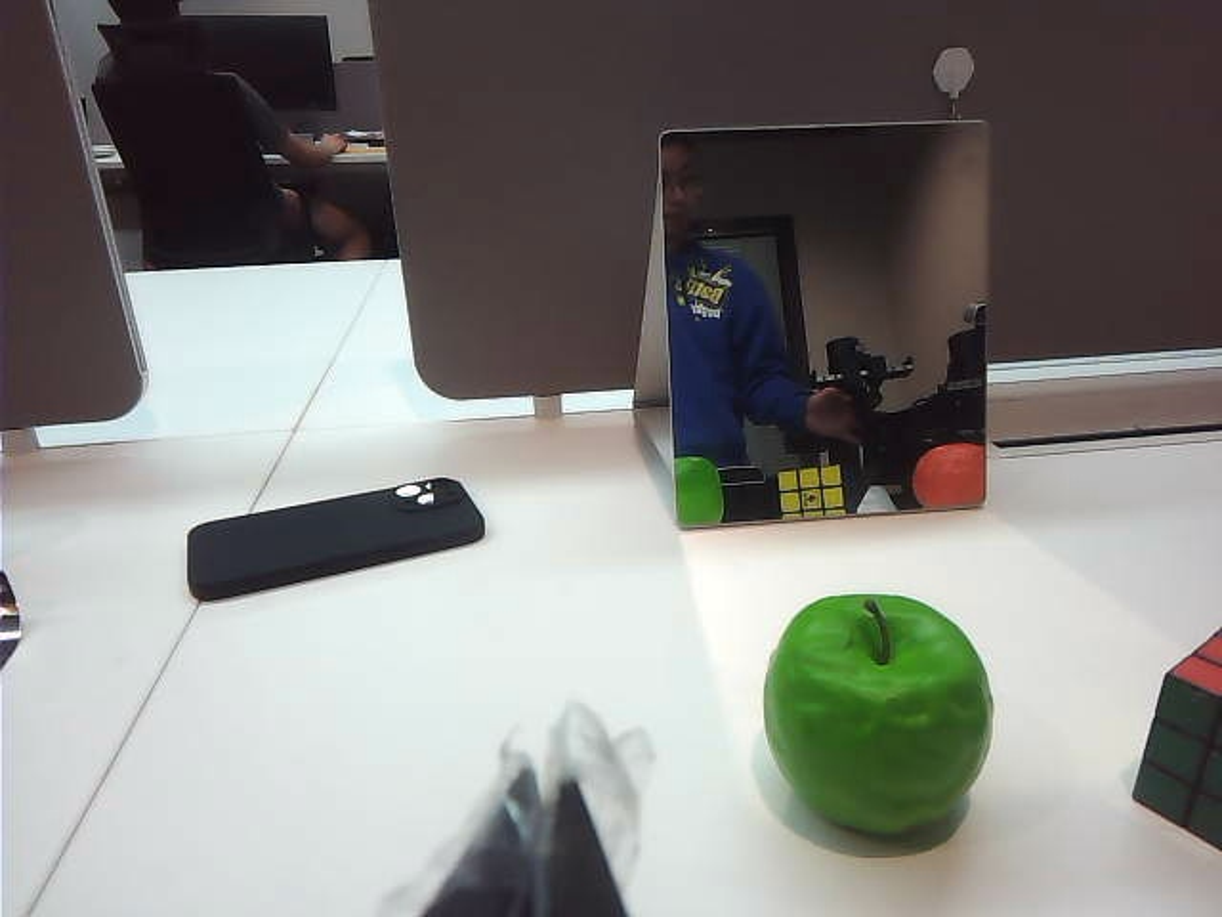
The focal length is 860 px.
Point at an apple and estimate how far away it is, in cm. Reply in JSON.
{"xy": [877, 713], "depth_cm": 28.1}
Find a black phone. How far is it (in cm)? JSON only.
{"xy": [335, 537], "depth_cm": 50.5}
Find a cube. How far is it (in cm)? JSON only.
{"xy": [1188, 738], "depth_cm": 30.2}
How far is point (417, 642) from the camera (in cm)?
42.6
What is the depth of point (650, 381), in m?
0.669
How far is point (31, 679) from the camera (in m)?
0.406
